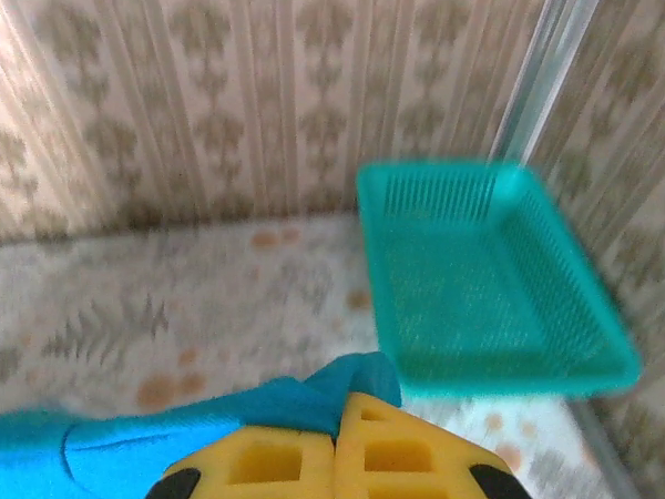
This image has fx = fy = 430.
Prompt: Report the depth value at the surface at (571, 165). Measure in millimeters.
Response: Approx. 553 millimeters.

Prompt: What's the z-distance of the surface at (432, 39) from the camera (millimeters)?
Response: Approx. 532 millimeters.

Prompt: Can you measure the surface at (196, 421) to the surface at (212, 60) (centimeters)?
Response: Approx. 51.2 centimeters.

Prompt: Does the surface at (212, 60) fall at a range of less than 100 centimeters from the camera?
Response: Yep.

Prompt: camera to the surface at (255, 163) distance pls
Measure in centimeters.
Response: Approx. 62.9 centimeters.

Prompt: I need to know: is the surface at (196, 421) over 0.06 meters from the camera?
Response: Yep.

